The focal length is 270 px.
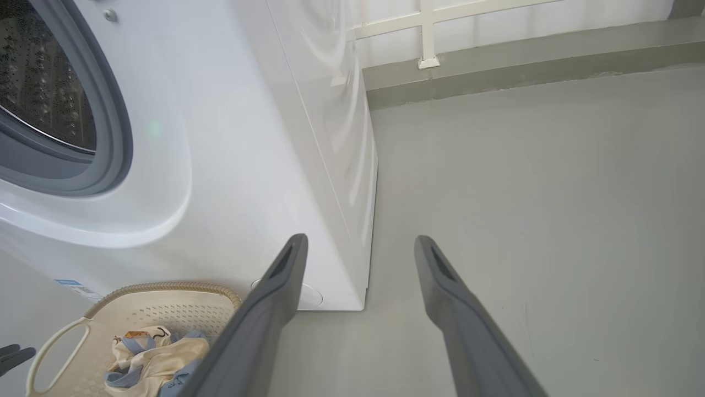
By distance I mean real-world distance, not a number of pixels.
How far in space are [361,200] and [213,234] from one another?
230mm

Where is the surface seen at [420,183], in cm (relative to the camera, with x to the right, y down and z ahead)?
(15.5, -3.5, 62.7)

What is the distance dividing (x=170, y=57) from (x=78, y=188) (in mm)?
250

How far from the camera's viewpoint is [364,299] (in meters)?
0.454

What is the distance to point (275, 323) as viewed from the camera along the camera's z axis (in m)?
0.071

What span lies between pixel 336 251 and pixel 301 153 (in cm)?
12.9

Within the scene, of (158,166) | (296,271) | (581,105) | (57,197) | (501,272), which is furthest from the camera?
(581,105)

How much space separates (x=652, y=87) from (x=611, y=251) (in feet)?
2.052

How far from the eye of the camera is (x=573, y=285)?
1.286 feet

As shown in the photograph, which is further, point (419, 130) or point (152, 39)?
point (419, 130)

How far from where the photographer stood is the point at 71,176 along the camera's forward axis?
299 mm

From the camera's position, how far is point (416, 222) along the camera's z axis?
0.548 meters

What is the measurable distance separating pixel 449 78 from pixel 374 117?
0.259 m

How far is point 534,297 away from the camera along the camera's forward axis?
0.393m

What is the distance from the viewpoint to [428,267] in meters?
0.092

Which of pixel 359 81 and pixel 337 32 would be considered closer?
pixel 337 32

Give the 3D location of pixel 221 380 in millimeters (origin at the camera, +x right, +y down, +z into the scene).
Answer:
(-26, 36, 53)

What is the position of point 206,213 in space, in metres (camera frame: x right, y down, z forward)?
(-0.155, 0.015, 0.287)

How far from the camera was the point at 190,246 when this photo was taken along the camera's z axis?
33.7 centimetres

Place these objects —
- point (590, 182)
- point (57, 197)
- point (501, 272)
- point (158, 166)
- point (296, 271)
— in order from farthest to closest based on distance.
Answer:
point (590, 182)
point (501, 272)
point (57, 197)
point (158, 166)
point (296, 271)

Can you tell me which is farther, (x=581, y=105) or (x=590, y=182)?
(x=581, y=105)

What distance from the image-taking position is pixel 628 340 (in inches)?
12.84

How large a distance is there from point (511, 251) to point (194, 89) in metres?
0.491
